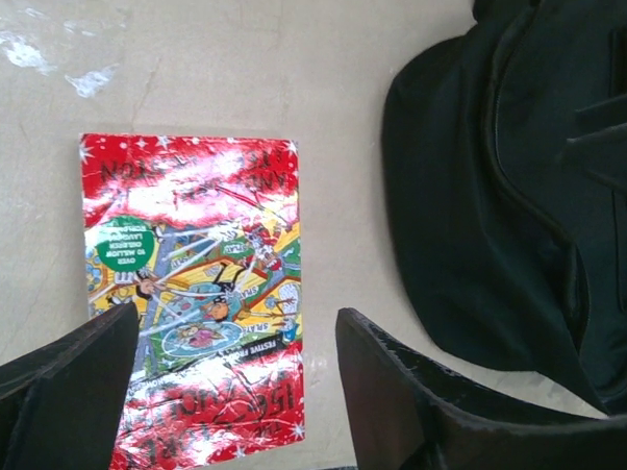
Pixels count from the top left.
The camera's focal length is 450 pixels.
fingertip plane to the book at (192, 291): 0.073 meters
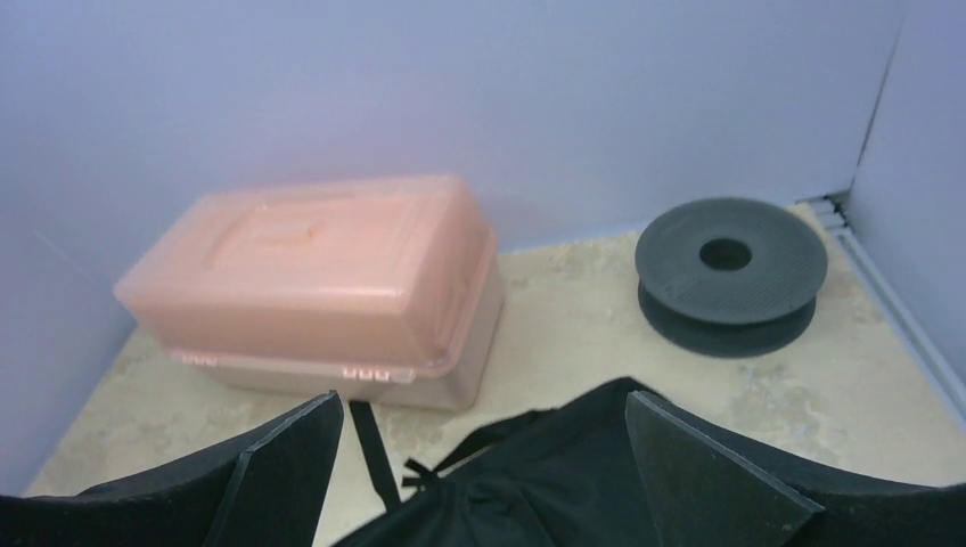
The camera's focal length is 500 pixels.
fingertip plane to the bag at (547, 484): 0.108 meters
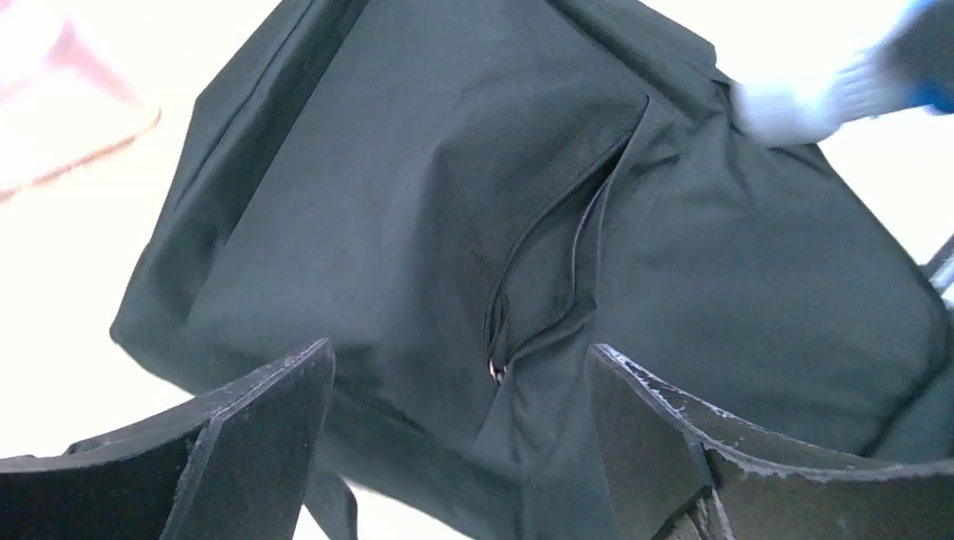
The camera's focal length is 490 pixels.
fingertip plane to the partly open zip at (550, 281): 0.110 meters
